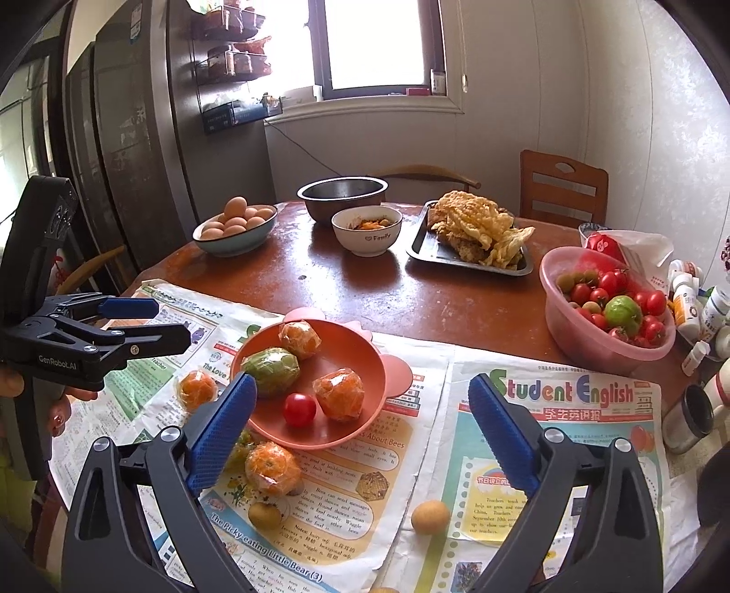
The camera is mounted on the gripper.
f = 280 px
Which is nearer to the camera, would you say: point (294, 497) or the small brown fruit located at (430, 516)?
small brown fruit located at (430, 516)
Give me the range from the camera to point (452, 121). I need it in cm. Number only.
97.8
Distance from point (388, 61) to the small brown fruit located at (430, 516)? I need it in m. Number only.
1.473
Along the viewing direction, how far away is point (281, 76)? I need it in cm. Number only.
102.3
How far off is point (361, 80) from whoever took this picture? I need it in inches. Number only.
39.9
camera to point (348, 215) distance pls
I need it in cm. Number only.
48.1
